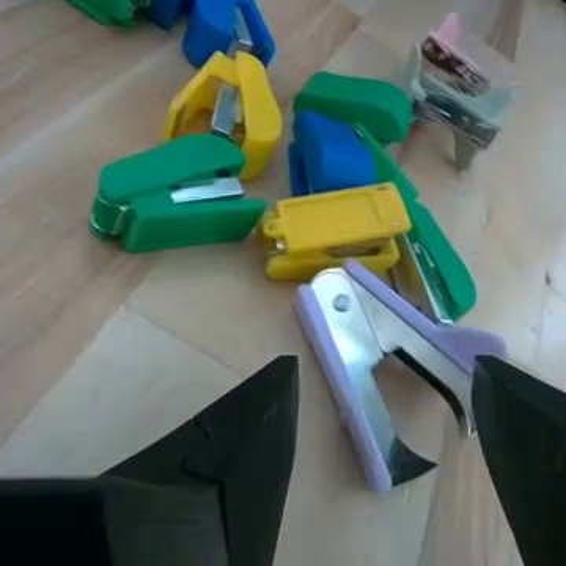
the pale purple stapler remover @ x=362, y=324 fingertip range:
2 cm.
